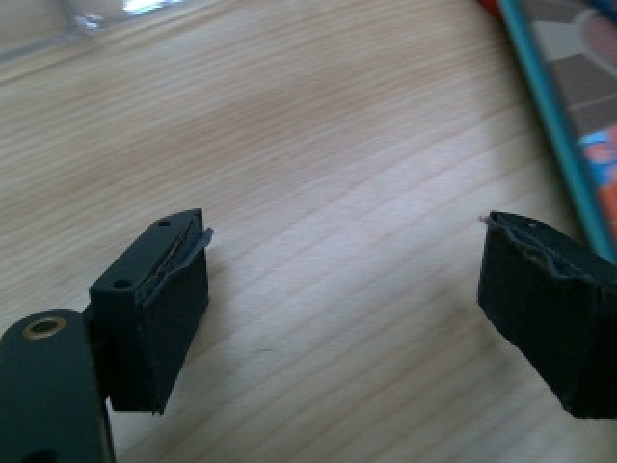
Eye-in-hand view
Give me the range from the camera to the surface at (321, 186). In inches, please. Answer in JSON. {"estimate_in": 4.6}
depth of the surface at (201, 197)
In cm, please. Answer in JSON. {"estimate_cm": 11.4}
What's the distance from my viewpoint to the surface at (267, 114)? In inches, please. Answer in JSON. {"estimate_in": 5.0}
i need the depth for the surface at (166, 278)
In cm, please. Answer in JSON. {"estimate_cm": 7.1}
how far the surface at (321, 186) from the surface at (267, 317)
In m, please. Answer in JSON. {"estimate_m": 0.039}
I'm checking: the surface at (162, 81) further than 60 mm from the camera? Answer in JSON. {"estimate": true}
